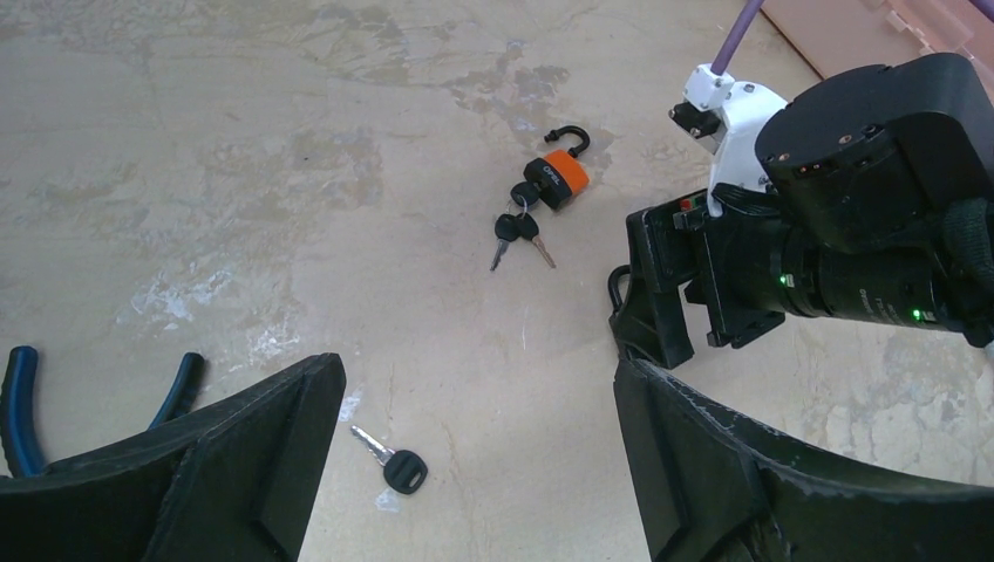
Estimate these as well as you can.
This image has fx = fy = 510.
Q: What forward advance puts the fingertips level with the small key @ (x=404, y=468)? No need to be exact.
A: 6 cm.
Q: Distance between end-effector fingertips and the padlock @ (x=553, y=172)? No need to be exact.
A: roughly 32 cm
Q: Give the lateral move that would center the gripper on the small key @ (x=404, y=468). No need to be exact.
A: Best guess: 6 cm to the left.
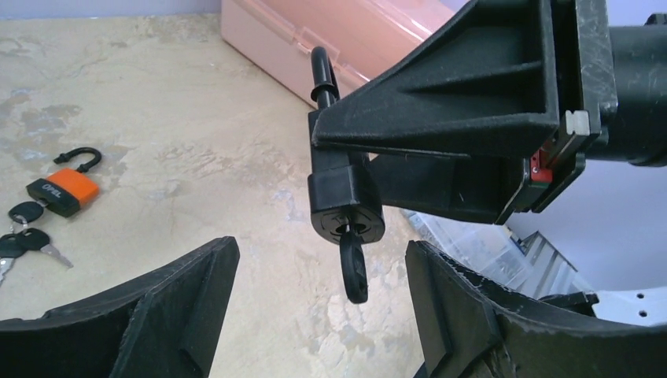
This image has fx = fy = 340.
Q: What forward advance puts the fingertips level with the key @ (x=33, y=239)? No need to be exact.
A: 10 cm.
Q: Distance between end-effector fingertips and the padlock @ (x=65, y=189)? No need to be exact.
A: roughly 34 cm
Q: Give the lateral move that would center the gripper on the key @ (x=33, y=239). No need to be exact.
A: Best guess: 28 cm to the left.
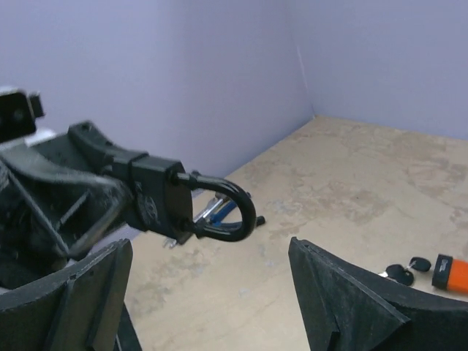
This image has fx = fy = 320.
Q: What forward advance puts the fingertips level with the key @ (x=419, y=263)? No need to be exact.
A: 15 cm.
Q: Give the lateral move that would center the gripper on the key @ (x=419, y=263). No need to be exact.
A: Best guess: 28 cm to the right.
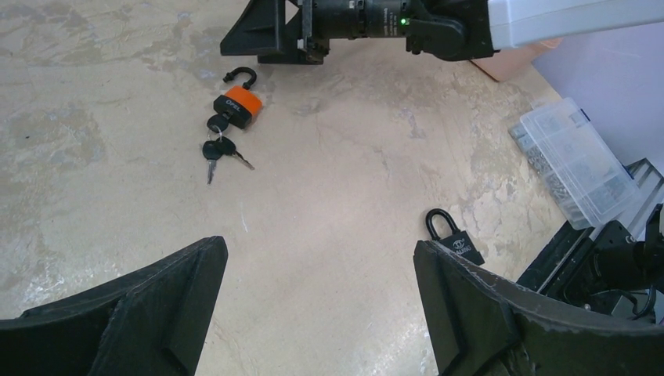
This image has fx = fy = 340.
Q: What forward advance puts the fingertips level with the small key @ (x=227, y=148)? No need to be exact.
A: 22 cm.
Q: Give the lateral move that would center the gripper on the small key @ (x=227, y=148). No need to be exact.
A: Best guess: 12 cm to the left.
